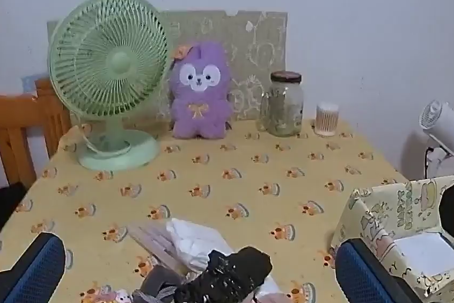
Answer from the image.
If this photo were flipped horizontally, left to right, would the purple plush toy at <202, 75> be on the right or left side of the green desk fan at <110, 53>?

left

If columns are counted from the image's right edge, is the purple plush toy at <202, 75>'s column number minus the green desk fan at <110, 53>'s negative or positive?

negative

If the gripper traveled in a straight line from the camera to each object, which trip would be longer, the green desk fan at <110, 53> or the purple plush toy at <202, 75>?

the purple plush toy

